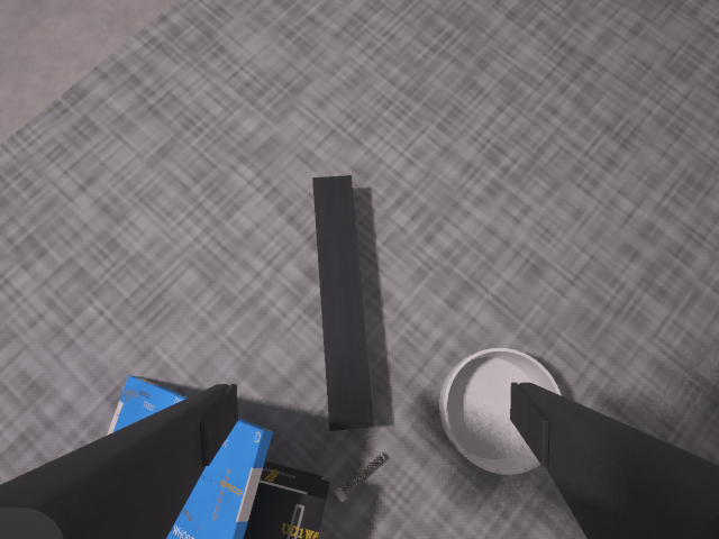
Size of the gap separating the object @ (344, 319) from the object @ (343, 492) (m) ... 0.02
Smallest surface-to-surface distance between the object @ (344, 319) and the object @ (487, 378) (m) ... 0.04
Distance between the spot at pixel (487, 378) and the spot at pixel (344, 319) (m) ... 0.10
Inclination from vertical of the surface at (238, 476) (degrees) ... 51
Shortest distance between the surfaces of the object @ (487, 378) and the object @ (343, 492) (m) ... 0.04
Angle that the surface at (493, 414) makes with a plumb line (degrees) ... 90
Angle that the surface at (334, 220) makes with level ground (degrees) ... 0
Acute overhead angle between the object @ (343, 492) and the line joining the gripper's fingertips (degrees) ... 39
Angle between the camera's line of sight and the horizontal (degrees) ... 76
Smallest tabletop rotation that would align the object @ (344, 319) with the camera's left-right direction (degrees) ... 85
